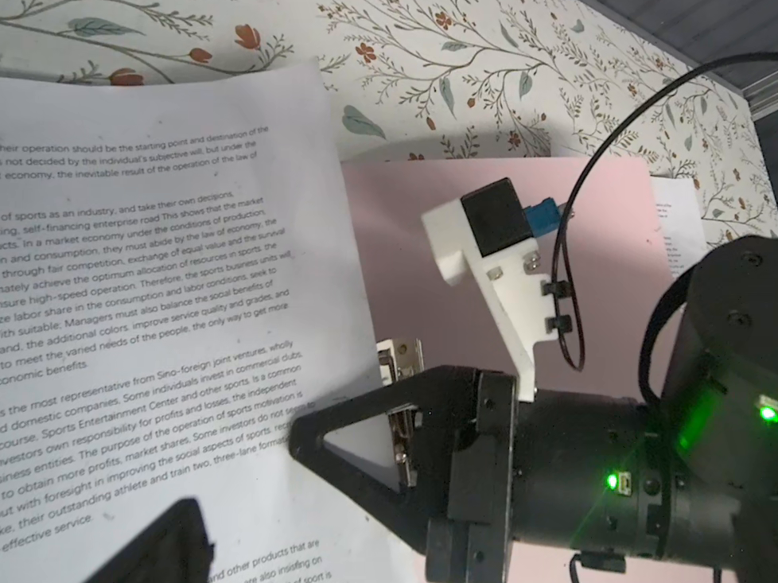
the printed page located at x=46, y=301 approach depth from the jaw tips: 12 cm.
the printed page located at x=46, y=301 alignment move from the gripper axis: Left 17 cm / down 4 cm.
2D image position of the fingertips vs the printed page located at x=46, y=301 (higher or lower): Lower.
